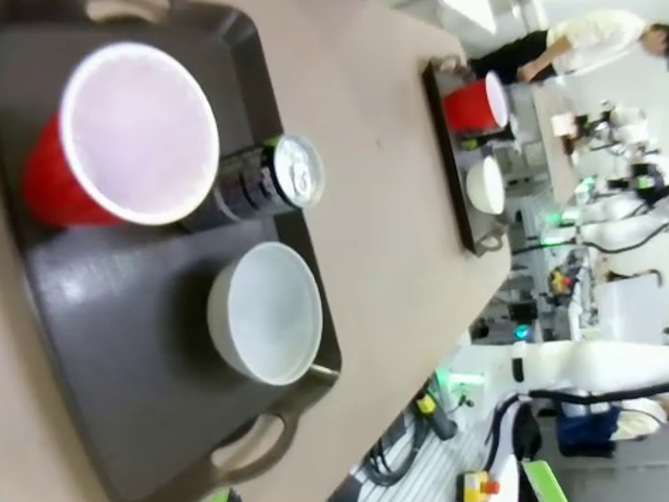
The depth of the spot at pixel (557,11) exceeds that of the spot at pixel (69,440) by 3.530 m.
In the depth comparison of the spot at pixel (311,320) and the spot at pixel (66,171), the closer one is the spot at pixel (66,171).
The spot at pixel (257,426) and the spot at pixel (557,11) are 4.516 m apart.
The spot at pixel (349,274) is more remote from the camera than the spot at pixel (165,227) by 0.219 m.
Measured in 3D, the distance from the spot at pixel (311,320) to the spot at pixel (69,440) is 0.230 m.
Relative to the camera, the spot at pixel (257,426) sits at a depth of 0.441 m.
